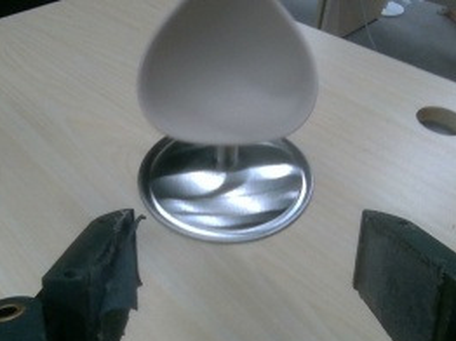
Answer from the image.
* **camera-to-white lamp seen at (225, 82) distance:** 19.3 cm
